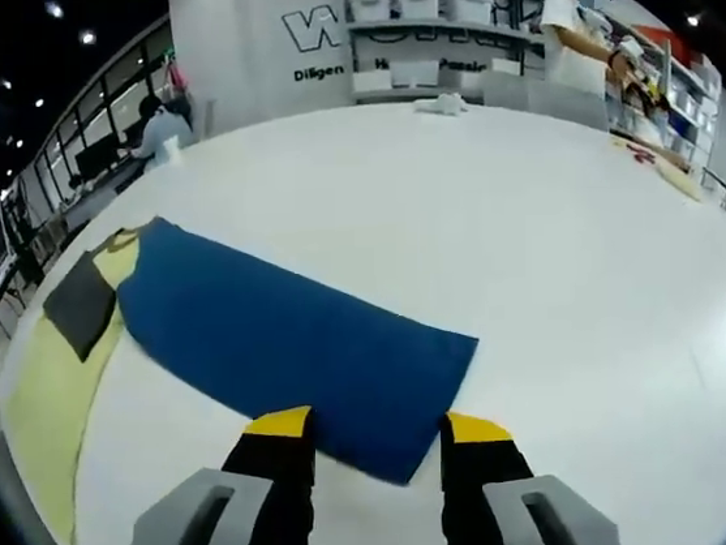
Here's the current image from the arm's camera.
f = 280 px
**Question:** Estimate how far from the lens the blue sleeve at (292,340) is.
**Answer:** 16.1 cm

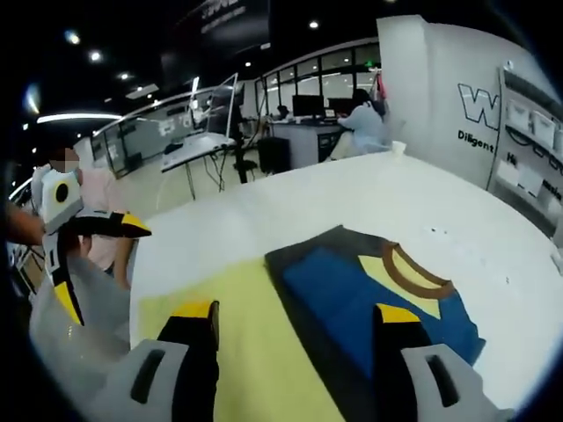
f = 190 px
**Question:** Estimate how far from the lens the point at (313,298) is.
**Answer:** 22.3 cm

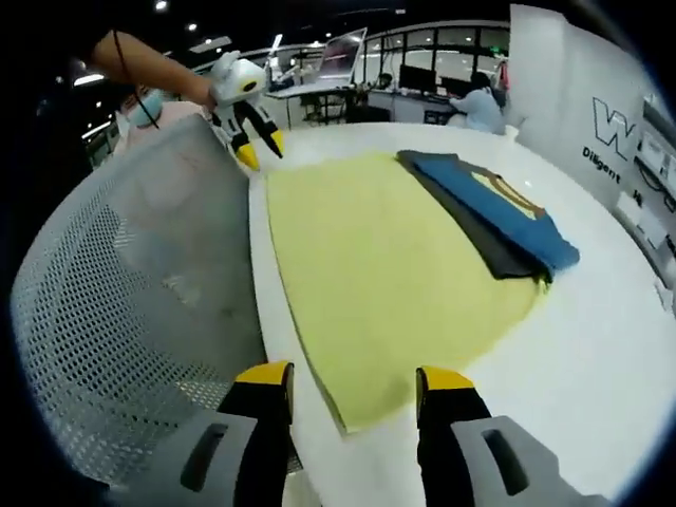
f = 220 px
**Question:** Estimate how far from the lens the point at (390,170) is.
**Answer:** 34.4 cm

